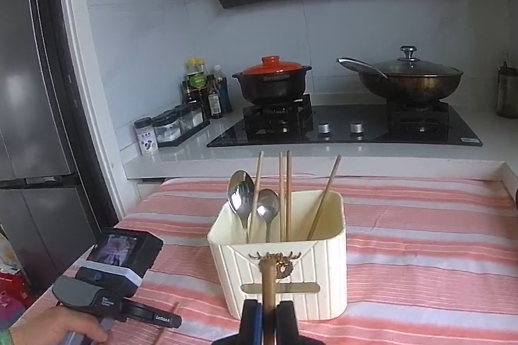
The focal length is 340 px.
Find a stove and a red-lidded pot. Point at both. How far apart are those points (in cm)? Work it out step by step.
Stove: pixel (292, 123), depth ≈ 101.0 cm
Red-lidded pot: pixel (270, 82), depth ≈ 96.5 cm
Gap in the image plane ≈ 13.2 cm
Depth gap = 101.0 - 96.5 = 4.5 cm
Distance = √(gap in the image plane² + depth gap²) = √(13.2² + 4.5²) = 13.9 cm
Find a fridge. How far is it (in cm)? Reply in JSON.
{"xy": [6, 77], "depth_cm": 89.3}
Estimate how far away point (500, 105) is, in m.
0.948
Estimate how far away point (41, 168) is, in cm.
104.5
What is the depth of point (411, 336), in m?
0.373
